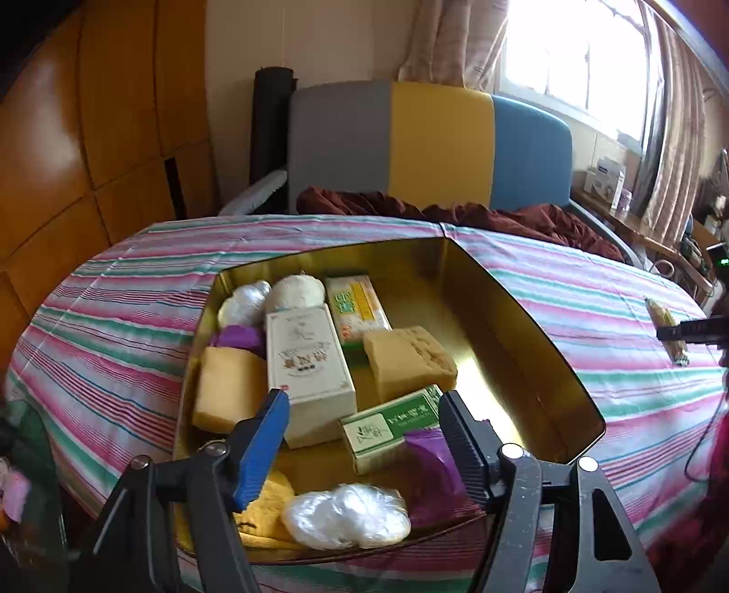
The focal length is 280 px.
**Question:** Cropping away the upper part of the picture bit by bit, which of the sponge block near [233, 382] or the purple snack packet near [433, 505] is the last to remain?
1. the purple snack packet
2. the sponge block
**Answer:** 1

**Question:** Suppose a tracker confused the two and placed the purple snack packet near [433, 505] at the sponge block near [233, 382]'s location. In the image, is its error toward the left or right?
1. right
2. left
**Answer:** 2

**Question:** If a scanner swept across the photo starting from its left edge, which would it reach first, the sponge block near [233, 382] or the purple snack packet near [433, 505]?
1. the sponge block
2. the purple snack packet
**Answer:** 1

